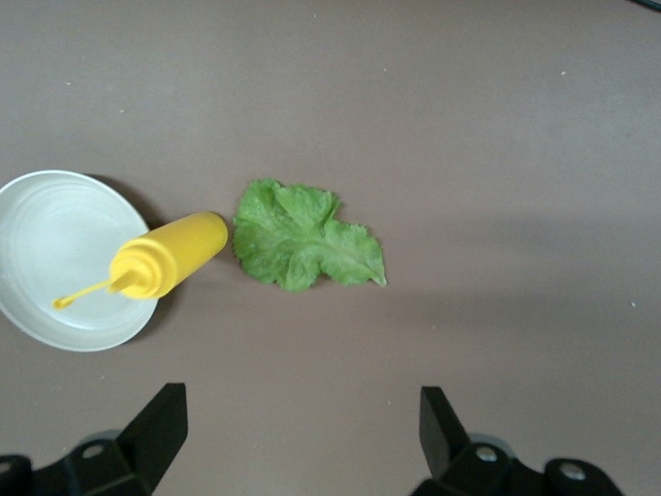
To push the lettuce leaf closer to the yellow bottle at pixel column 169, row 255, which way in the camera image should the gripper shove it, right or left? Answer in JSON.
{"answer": "left"}

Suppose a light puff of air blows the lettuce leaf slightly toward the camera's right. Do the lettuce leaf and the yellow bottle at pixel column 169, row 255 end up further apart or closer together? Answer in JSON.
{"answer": "further apart"}

